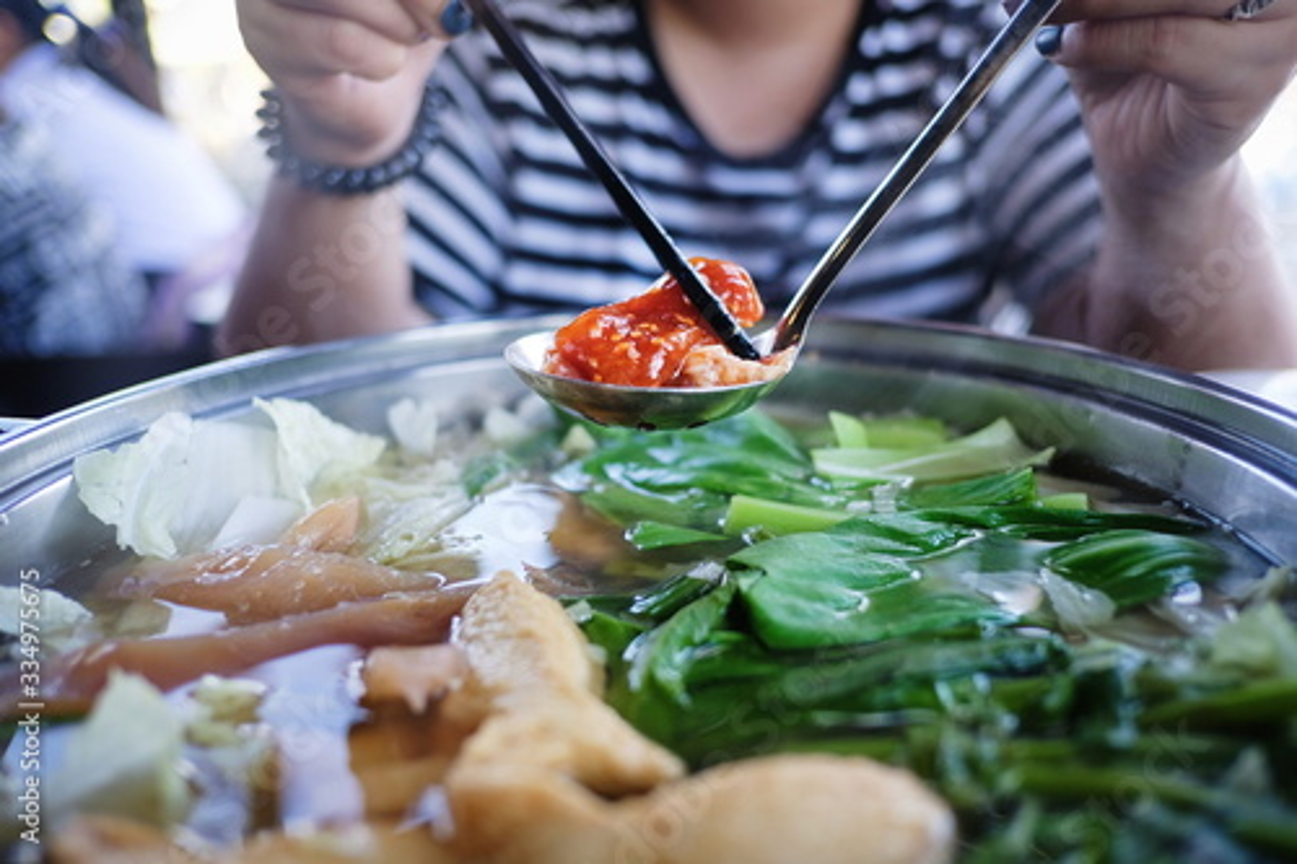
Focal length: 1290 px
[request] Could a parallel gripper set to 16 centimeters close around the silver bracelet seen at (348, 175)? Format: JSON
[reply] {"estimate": true}
